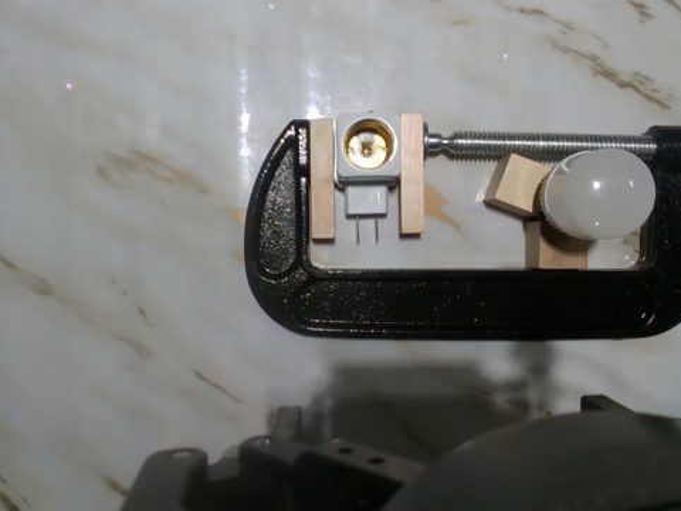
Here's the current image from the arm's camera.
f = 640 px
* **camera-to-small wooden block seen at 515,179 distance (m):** 0.397
